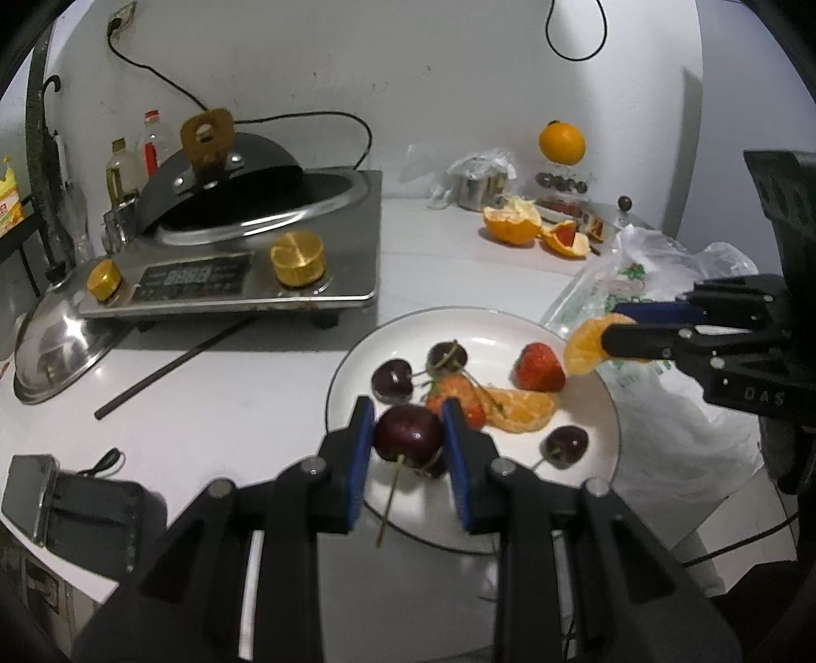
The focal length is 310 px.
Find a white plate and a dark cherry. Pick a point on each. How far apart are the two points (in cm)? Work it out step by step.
White plate: pixel (601, 408), depth ≈ 17.6 cm
Dark cherry: pixel (408, 436), depth ≈ 10.8 cm
Gap in the image plane ≈ 13.2 cm
Depth gap = 17.6 - 10.8 = 6.8 cm
Distance = sqrt(gap in the image plane^2 + depth gap^2) = sqrt(13.2^2 + 6.8^2) = 14.8 cm
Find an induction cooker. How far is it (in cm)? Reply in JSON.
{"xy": [239, 271], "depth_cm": 21.9}
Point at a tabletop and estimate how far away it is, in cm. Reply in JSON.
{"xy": [229, 408], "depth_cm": 20.2}
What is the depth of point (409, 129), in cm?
55.0
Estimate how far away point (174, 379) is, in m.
0.218
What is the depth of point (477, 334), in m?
0.244
